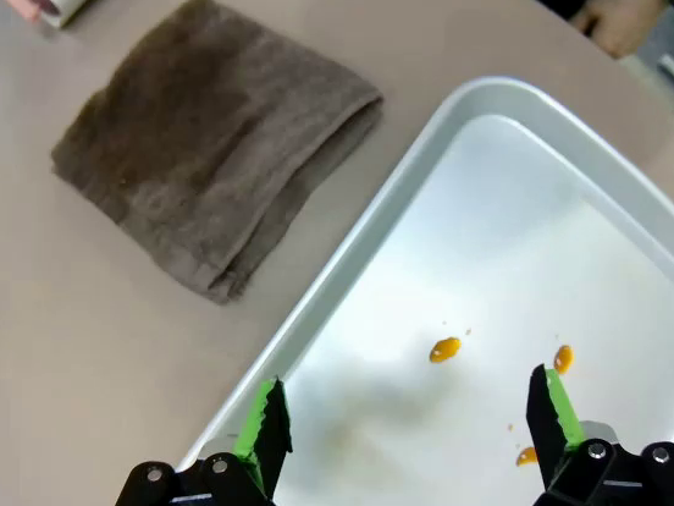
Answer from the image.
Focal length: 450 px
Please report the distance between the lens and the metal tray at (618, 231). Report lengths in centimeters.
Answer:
25.6 cm.
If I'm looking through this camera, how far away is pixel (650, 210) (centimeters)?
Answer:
25.1 cm from the camera.
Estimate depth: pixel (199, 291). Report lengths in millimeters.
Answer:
That's 237 mm.
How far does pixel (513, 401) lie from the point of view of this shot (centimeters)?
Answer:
It's 23.8 cm away.
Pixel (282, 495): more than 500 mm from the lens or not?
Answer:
No
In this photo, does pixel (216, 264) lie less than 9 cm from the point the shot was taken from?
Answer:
No
